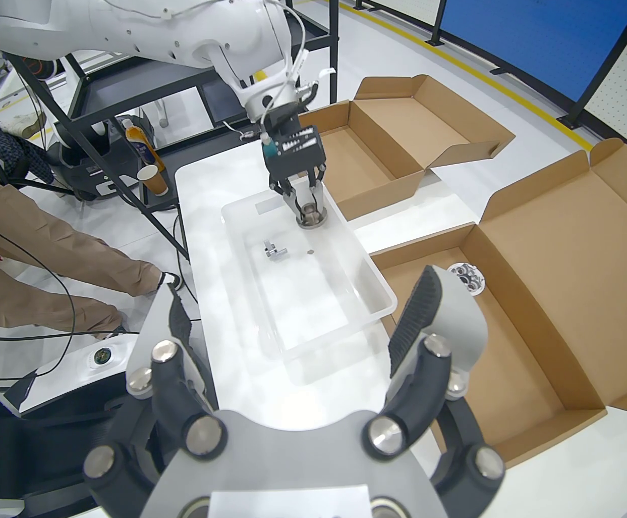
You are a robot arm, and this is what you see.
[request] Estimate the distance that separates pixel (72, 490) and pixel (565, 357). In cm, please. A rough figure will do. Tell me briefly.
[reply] Estimated: 105 centimeters.
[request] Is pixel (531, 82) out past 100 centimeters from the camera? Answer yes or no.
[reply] yes
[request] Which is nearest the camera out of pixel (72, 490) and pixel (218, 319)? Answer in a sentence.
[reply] That's pixel (218, 319).
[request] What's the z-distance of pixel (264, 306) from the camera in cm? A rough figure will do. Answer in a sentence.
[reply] I'd say 43 centimeters.
